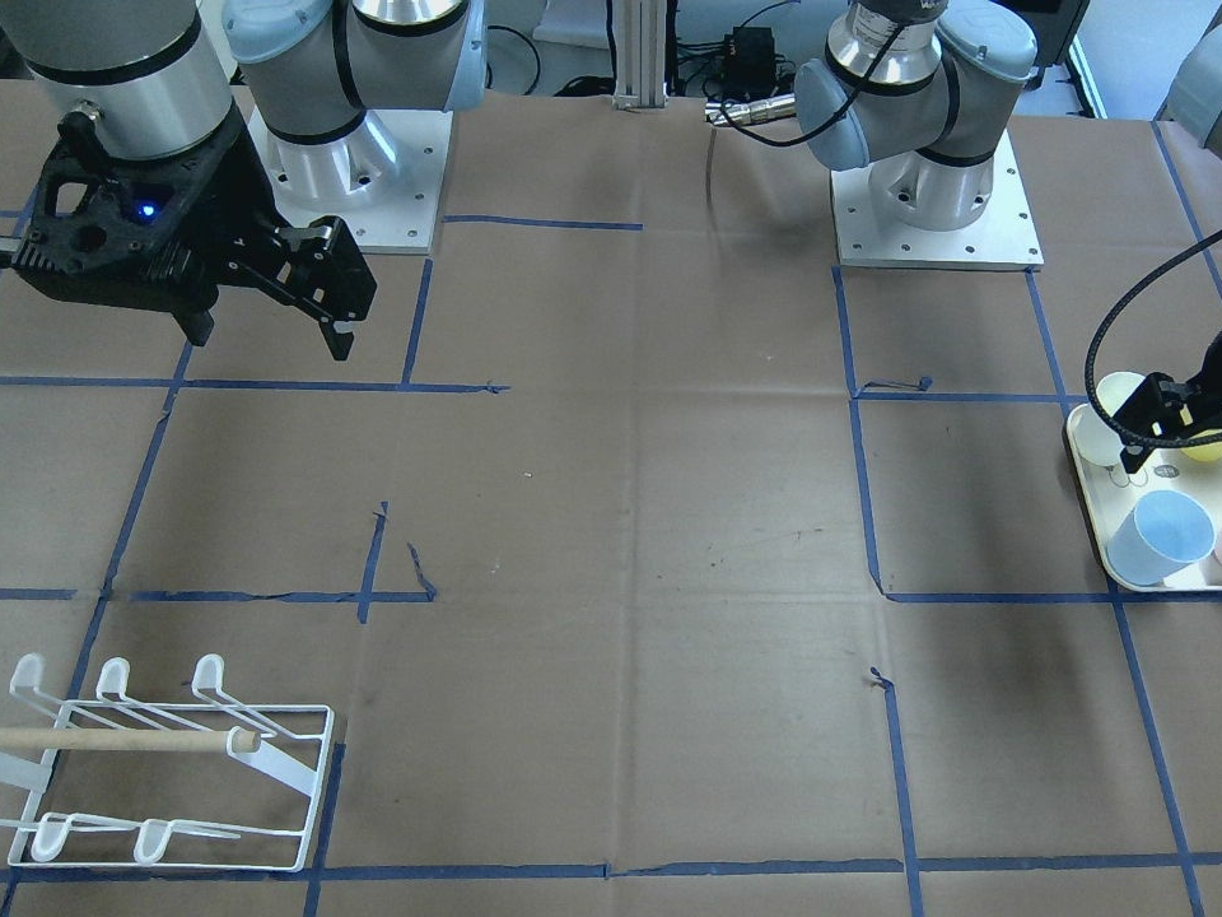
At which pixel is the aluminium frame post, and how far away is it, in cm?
(639, 26), 108.8 cm
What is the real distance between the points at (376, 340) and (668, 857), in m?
0.627
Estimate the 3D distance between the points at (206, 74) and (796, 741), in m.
0.656
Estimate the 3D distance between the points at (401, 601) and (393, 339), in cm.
31.7
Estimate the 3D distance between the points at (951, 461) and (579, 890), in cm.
55.3
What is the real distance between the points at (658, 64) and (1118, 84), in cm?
195.5
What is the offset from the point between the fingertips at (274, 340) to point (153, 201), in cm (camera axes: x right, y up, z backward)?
1.1, 4.7, 14.5
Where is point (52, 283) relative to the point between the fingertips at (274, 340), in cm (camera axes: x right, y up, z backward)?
-1.8, 0.2, 17.3
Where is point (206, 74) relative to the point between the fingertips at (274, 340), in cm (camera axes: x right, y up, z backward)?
5.0, 9.9, 16.9
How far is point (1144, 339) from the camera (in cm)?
104.0
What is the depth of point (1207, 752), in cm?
80.5
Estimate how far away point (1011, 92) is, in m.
0.956
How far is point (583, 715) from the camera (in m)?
0.797
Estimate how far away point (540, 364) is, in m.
0.983
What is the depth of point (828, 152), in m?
0.949
